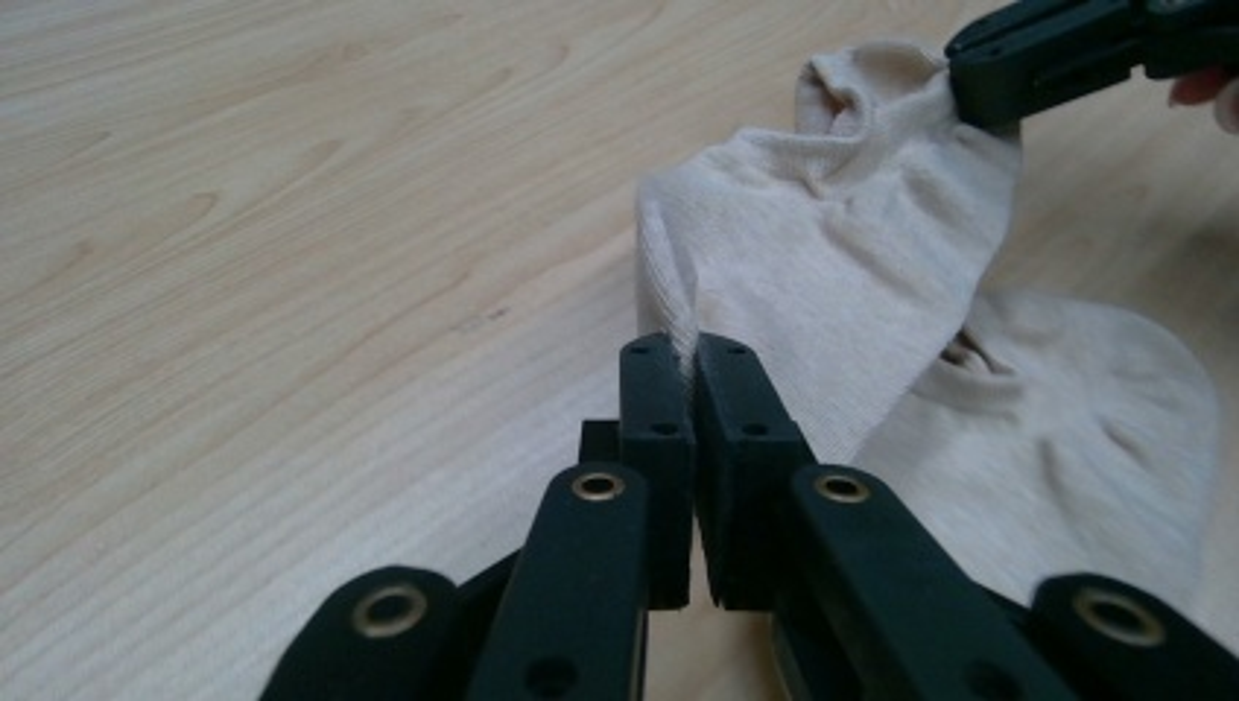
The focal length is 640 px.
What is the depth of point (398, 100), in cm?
27.1
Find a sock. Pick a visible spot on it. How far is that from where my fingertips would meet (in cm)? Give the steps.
Where the fingertips would meet: pixel (673, 393), depth ≈ 11.4 cm
Sock: pixel (822, 229), depth ≈ 17.7 cm
Forward = object depth - fingertip depth = 17.7 - 11.4 = 6.3 cm
Right of the fingertips ≈ 4.7 cm
Down from the fingertips ≈ -4.2 cm
Total distance = √(forward² + right² + down²) = √(6.3² + 4.7² + (-4.2)²) = 8.9 cm
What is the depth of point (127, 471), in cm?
16.6
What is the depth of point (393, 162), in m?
0.25
